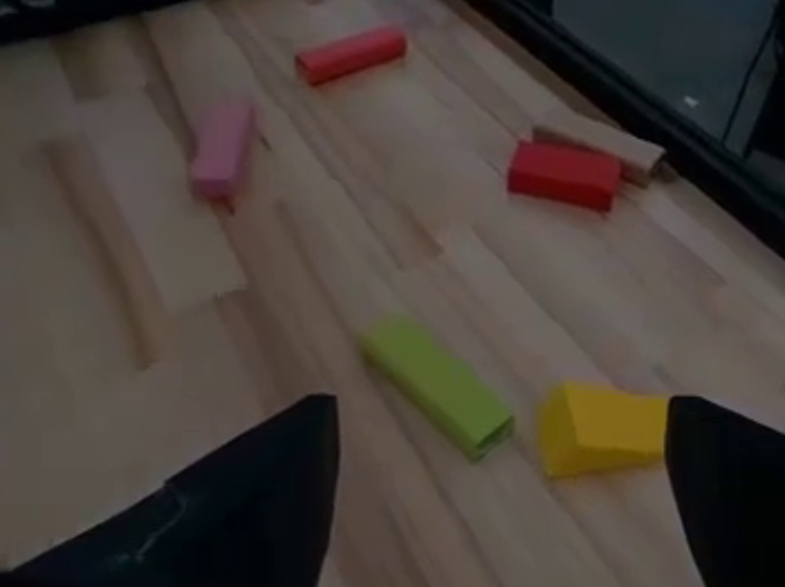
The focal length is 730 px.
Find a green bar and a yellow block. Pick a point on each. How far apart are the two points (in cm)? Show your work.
Green bar: at (438, 386), depth ≈ 31.2 cm
Yellow block: at (599, 431), depth ≈ 29.2 cm
Difference in the image plane ≈ 6.6 cm
Depth difference = 31.2 - 29.2 = 2.0 cm
Straight-line distance = sqrt(difference in the image plane^2 + depth difference^2) = sqrt(6.6^2 + 2.0^2) = 6.9 cm
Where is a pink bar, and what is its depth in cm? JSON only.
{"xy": [220, 146], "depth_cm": 42.1}
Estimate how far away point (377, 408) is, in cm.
32.0
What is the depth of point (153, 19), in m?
0.54
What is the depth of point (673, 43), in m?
2.24
